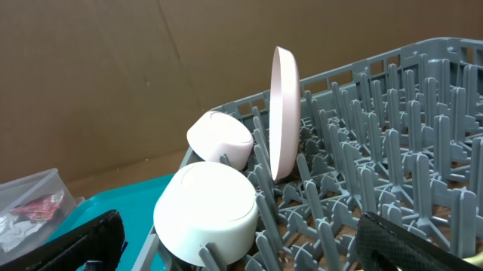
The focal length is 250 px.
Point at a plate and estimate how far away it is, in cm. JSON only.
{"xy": [286, 113], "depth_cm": 26.2}
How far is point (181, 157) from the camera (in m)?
0.634
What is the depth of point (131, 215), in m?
0.465
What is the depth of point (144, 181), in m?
0.537
